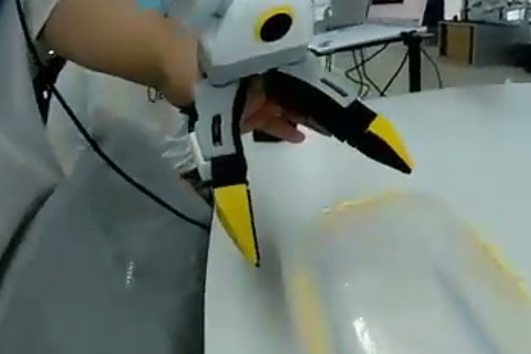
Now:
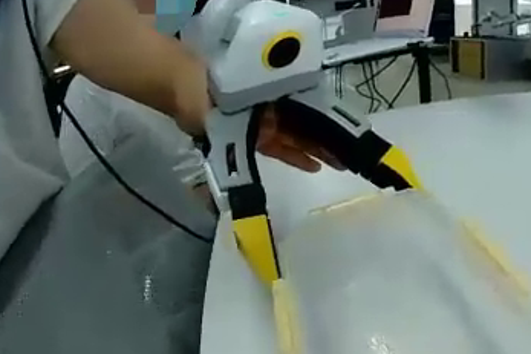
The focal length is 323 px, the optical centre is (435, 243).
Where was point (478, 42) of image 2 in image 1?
[467, 26]
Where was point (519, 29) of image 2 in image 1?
[509, 15]
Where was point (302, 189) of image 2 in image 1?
[297, 177]
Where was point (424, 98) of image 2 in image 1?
[414, 87]
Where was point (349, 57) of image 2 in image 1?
[341, 45]
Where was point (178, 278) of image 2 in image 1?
[177, 267]
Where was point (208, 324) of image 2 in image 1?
[211, 313]
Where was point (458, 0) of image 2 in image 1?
out of view
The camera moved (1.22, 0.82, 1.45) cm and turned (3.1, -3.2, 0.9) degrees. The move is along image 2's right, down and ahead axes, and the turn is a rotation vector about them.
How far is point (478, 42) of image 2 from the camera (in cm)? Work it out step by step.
In image 1: (467, 26)
Lens distortion: too large to triangulate
Depth by eye ≈ 407.8 cm
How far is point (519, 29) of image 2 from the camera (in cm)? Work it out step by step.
In image 1: (509, 15)
Lens distortion: too large to triangulate
Depth by eye ≈ 442.8 cm
